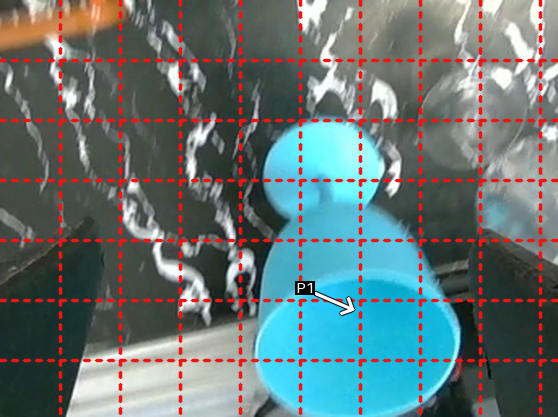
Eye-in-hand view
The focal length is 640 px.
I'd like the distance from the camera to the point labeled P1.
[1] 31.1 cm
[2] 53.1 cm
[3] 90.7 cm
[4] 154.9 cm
[1]
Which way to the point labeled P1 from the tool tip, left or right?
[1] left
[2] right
[2]
